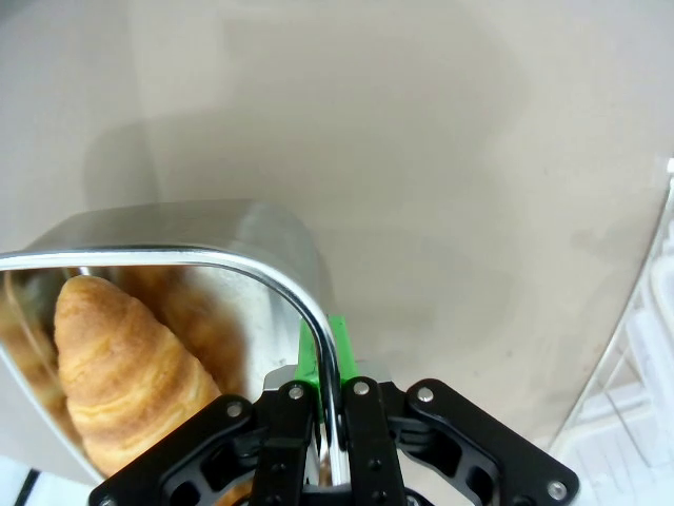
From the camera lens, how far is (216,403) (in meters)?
0.098

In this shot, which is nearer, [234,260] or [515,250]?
[234,260]

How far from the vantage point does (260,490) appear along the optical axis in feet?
0.231

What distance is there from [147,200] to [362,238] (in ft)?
0.330

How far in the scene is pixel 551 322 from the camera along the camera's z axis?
20.3 centimetres

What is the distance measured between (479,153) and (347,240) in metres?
0.070

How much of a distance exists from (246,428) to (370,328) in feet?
0.372

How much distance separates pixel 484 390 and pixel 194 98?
235 mm

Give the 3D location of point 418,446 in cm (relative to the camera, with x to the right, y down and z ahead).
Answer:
(2.2, 5.4, 10.1)

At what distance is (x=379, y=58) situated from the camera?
0.134 meters

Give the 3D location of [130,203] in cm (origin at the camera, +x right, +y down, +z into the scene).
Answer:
(-9.9, -2.6, 15.9)

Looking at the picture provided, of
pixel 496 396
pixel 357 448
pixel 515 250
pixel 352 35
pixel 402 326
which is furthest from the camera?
pixel 496 396

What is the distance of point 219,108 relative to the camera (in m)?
0.141

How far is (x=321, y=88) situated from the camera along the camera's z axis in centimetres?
13.9

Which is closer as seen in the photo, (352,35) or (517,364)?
(352,35)

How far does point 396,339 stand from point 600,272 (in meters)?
0.126

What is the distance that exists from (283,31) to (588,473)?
0.331 metres

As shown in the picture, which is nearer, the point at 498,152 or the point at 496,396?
the point at 498,152

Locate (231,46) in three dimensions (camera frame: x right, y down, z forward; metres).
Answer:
(-0.043, -0.083, 0.129)

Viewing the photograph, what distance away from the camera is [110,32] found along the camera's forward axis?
0.397ft

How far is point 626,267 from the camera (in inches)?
7.29

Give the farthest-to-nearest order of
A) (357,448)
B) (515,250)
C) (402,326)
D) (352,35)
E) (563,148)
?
(402,326) > (515,250) > (563,148) > (352,35) > (357,448)

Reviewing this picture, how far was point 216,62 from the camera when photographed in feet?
0.434
